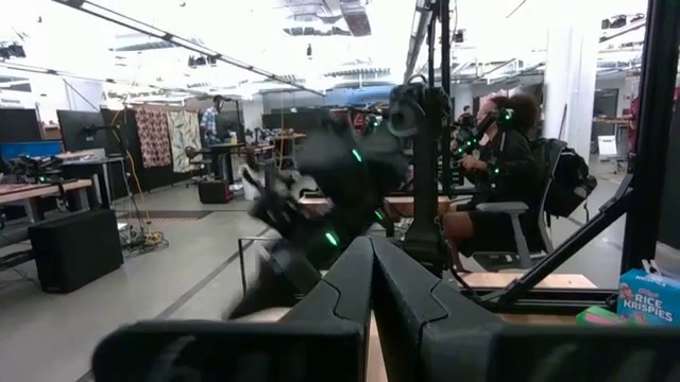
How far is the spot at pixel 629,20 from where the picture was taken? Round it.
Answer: 4.5m
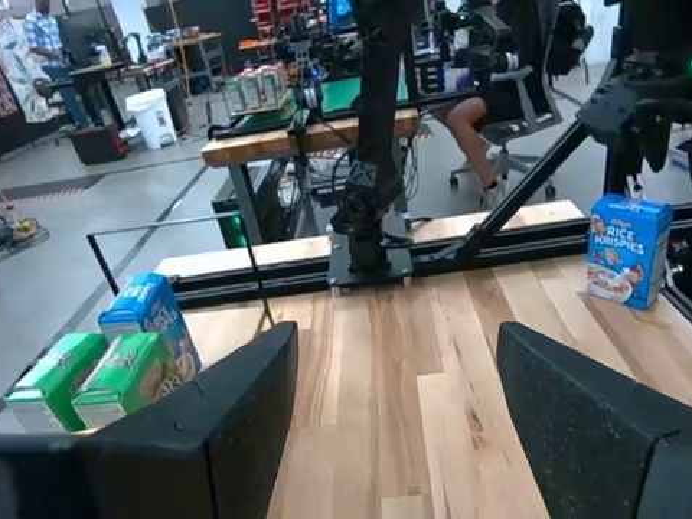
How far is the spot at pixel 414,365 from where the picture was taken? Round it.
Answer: 0.5m
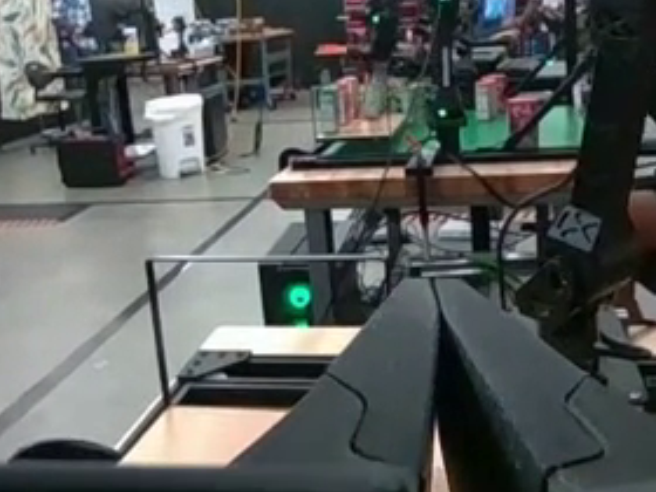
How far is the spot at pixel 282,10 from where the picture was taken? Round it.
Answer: 5.6m
